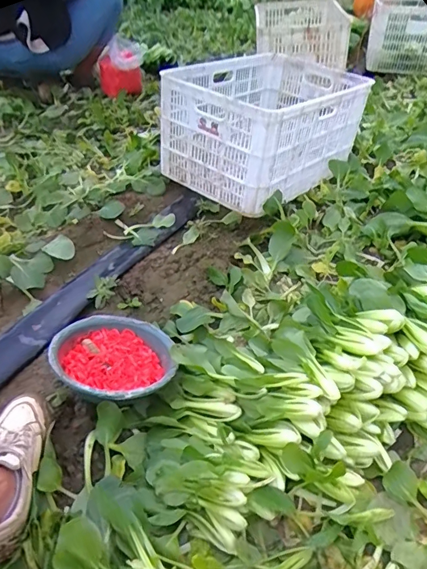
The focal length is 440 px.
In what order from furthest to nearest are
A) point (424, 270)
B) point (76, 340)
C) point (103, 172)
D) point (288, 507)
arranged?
point (103, 172) > point (424, 270) > point (76, 340) > point (288, 507)

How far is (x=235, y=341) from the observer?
3.306ft

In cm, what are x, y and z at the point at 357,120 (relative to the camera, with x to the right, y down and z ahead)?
(48.5, -55.2, 148.9)

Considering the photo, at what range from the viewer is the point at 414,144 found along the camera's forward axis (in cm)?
177.4

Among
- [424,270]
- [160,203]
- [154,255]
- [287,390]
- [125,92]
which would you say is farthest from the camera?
[125,92]

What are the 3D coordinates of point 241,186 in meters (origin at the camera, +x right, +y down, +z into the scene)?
(0.079, -0.282, 1.270)

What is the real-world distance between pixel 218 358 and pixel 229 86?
1133 millimetres

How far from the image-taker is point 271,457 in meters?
0.756

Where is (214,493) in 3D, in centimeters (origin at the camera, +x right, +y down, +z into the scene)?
(0.2, 32.5, 68.5)

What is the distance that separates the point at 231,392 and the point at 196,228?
0.646 meters

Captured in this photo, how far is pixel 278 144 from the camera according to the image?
1188 millimetres

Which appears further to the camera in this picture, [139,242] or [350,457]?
[139,242]

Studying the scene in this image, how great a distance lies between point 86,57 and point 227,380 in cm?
183.3

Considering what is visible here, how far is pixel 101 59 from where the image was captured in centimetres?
218.2

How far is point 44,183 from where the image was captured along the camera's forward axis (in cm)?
145.3

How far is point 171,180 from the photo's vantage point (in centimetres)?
145.0

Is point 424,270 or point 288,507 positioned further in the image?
point 424,270

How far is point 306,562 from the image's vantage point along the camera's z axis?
67.3 cm

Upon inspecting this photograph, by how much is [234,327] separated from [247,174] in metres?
0.457

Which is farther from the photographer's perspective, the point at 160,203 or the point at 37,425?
the point at 160,203

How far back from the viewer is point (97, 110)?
6.382 ft

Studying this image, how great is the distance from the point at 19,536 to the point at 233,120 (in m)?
1.031

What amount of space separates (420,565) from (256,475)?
27.5cm
